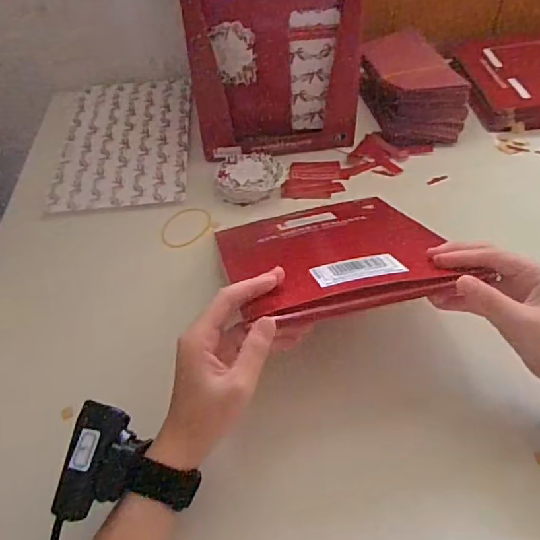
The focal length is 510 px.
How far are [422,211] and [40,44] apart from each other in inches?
25.54

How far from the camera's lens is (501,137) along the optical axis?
678 millimetres

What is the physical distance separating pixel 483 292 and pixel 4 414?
1.324 feet

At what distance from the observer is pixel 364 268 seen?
39.8cm

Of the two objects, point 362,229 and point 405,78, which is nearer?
point 362,229

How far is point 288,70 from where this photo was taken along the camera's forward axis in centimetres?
62.4

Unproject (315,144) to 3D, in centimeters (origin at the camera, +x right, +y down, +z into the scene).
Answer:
(6.0, -16.7, 67.4)

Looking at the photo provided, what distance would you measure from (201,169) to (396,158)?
9.97 inches

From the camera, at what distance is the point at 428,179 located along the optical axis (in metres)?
0.625

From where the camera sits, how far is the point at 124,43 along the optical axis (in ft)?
2.661

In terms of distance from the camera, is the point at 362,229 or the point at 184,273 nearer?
the point at 362,229

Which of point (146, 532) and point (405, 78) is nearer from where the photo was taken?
point (146, 532)

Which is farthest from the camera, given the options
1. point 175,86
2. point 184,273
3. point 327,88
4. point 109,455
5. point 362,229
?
point 175,86

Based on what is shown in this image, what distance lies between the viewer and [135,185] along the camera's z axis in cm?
63.5

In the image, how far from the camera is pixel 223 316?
1.149 feet

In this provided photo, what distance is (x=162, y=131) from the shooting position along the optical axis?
2.343 ft

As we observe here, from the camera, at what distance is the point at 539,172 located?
2.044 feet

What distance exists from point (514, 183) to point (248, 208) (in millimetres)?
322

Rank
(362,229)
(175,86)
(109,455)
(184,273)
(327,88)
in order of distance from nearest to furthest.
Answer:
1. (109,455)
2. (362,229)
3. (184,273)
4. (327,88)
5. (175,86)

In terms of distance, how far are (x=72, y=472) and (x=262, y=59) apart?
496 mm

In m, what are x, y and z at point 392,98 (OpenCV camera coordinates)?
(0.159, -0.222, 0.657)

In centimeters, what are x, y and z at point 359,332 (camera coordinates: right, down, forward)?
(7.8, 5.5, 44.3)

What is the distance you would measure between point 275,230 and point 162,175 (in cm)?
19.8
